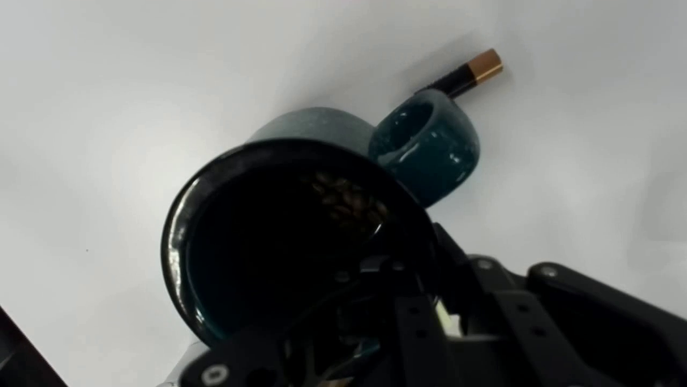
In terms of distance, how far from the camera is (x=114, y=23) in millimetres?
219

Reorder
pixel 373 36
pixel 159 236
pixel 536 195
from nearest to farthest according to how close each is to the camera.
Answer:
1. pixel 373 36
2. pixel 536 195
3. pixel 159 236

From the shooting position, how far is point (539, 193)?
0.244 meters

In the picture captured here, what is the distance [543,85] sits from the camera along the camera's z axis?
0.730 feet

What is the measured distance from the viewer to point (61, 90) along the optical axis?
234mm

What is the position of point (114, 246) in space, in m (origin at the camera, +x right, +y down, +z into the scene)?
(-0.159, 0.035, 0.270)

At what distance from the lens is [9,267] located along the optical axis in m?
0.281

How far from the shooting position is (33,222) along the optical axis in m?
0.267

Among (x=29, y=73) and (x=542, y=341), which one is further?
(x=29, y=73)

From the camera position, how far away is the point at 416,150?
0.153m

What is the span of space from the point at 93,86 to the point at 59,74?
0.020 metres

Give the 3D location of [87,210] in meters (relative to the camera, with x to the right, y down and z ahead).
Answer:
(-0.172, 0.010, 0.262)

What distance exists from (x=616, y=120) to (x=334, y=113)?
0.163 m

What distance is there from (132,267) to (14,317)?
11.1cm

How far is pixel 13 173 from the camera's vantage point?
0.255m

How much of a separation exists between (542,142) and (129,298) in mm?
296

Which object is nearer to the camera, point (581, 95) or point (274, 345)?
point (274, 345)

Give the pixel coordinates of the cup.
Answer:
[241, 231]
